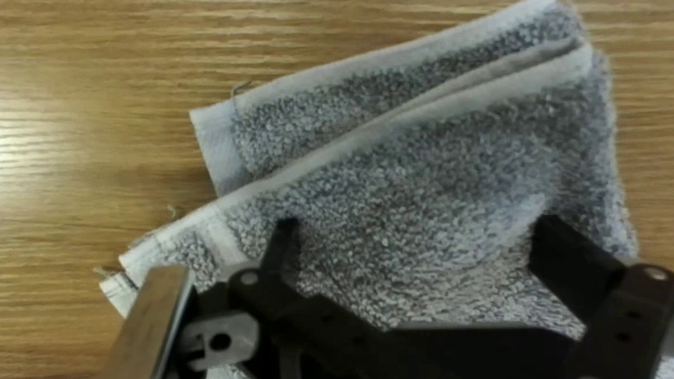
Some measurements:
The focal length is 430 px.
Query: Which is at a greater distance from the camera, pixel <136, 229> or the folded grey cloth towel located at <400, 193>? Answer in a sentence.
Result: Of pixel <136, 229> and the folded grey cloth towel located at <400, 193>, the one sitting further away is pixel <136, 229>.
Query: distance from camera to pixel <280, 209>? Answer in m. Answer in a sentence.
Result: In camera coordinates, pixel <280, 209> has a depth of 0.154 m.
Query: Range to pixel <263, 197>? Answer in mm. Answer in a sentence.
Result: The distance between the lens and pixel <263, 197> is 153 mm.
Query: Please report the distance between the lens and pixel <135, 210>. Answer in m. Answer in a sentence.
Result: Pixel <135, 210> sits 0.173 m from the camera.
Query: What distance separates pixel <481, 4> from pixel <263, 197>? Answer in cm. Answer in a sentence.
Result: From pixel <481, 4> to pixel <263, 197> it is 10.2 cm.
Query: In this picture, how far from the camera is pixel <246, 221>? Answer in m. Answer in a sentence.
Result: From the lens, pixel <246, 221> is about 0.155 m away.
